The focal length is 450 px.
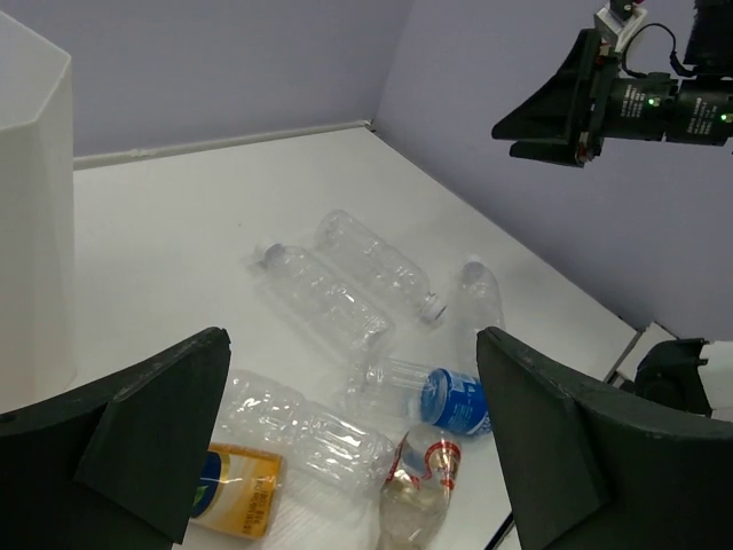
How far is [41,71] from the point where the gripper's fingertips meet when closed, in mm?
287

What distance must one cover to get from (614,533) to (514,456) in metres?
0.039

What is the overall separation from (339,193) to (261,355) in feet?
1.241

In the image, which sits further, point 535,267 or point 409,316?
point 535,267

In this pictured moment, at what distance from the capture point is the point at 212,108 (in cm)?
76.7

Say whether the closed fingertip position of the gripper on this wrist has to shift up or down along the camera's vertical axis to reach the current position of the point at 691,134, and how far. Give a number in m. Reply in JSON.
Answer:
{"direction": "up", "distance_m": 0.150}

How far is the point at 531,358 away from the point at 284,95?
2.832ft

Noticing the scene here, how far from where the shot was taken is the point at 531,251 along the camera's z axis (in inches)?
33.23

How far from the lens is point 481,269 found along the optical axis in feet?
2.191

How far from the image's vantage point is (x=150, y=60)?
0.642 m

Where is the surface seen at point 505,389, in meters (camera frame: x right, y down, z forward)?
(0.035, 0.027, 0.114)

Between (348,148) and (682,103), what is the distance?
0.621 meters

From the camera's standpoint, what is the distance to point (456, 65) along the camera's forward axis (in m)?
0.894

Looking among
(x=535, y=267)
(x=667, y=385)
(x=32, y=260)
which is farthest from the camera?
(x=535, y=267)

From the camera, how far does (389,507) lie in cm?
40.3

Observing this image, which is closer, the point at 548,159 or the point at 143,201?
the point at 548,159

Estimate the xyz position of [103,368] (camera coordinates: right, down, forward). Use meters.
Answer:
(-0.260, 0.085, 0.434)

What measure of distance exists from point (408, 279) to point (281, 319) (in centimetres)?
21.2

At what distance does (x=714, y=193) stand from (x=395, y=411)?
58.9cm

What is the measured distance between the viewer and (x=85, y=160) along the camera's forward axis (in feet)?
2.136

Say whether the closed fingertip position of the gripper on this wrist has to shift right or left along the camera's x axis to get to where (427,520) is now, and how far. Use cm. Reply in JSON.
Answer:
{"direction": "right", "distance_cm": 5.7}

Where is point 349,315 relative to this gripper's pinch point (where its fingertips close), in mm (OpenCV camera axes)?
(-20, 28, 434)

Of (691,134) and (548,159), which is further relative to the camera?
(548,159)

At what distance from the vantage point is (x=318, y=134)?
926 millimetres

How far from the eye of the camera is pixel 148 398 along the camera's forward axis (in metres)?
0.095

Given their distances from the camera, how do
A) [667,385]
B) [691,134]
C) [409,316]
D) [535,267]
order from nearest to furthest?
[691,134], [667,385], [409,316], [535,267]

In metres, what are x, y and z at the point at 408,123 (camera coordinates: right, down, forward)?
(0.088, -0.362, 1.023)
